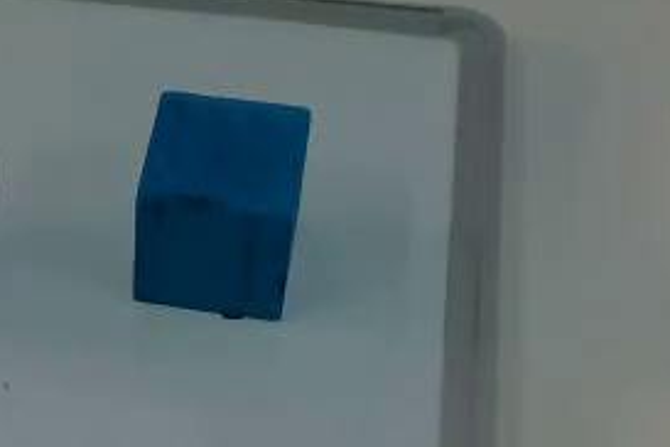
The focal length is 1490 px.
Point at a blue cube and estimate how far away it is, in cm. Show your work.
Pixel: (222, 205)
Edge pixels: (203, 310), (231, 100)
Apparent size = sqrt((231 - 203)^2 + (310 - 100)^2) = 212 px
Real size: about 6.9 cm
Depth = focal length * real size / apparent size = 1490 * 6.9 / 212 = 48.5 cm
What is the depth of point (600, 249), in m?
0.519
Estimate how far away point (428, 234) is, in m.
0.519
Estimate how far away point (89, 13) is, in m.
0.599
